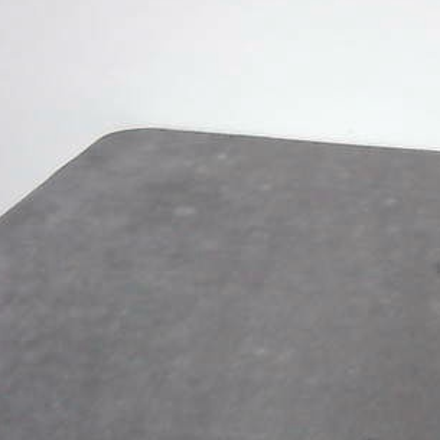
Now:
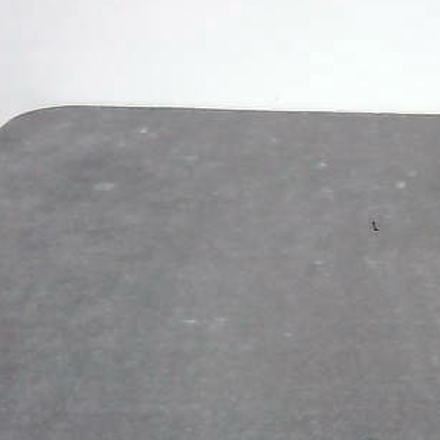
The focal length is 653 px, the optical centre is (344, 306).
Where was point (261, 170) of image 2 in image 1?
[332, 204]
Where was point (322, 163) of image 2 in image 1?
[391, 200]
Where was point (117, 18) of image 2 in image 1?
[207, 49]
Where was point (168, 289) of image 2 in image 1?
[240, 317]
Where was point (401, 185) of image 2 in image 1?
out of view
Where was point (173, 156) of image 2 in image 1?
[249, 184]
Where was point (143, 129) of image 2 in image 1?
[222, 155]
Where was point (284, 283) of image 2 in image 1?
[351, 320]
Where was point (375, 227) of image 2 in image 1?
out of view
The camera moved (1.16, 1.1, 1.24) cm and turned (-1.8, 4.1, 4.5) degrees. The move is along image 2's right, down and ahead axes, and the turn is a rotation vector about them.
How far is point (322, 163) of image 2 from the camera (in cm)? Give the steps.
Match in image 1: (391, 200)
Lens distortion: small
Without the rotation = (391, 200) rotated by (1.8, -4.1, -4.5) degrees = (335, 178)
Shift in y = 178 - 163 = 15 px
Pixels from centre = 178 - 306 = -128 px
Depth = (focal length · move down - pixels from centre · move ahead) / shift = (653 · 1.1 - (-128) · 1.24) / 15 = (718.3 - (-158.72)) / 15 = 877.02 / 15 = 58.5 cm
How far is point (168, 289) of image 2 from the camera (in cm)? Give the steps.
Match in image 1: (240, 317)
Lens distortion: small
Without the rotation = (240, 317) rotated by (1.8, -4.1, -4.5) degrees = (192, 307)
Shift in x = 192 - 168 = 24 px
Pixels from centre = 192 - 344 = -152 px
Depth = (focal length · move right - pixels from centre · move ahead) / shift = (653 · 1.16 - (-152) · 1.24) / 24 = (757.48 - (-188.48)) / 24 = 945.96 / 24 = 39.4 cm
